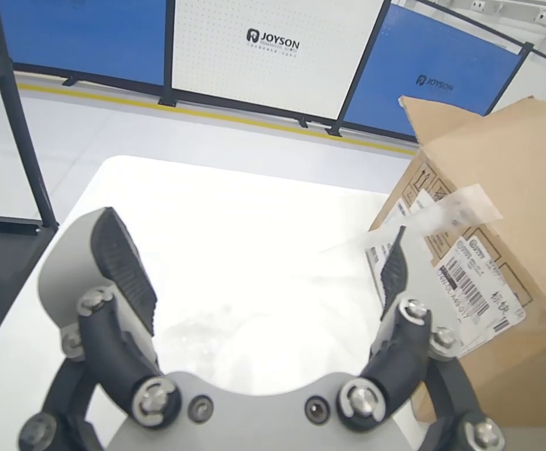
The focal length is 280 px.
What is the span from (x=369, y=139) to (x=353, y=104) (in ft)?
1.43

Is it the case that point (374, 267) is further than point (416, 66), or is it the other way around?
point (416, 66)

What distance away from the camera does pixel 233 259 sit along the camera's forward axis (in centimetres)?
34.0

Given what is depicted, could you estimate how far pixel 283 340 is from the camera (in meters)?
0.28

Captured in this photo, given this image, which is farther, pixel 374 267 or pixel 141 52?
pixel 141 52

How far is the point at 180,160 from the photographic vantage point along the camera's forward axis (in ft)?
5.39

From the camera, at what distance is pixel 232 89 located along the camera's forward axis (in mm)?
2248

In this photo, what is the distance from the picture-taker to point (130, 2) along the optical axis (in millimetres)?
1721

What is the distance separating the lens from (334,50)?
7.093 ft

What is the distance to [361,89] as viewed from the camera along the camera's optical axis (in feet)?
7.97

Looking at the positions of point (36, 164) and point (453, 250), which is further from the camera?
point (36, 164)

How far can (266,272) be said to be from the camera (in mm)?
338

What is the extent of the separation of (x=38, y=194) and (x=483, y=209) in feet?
2.32

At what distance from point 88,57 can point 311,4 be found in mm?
1707

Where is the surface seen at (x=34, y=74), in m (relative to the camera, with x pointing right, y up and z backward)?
(-1.879, 1.189, -1.951)

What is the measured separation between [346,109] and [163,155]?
1744 mm

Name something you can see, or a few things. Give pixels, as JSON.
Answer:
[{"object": "box", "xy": [508, 189]}]

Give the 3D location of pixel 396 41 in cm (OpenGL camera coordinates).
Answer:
(100.7, 149.9, -218.5)
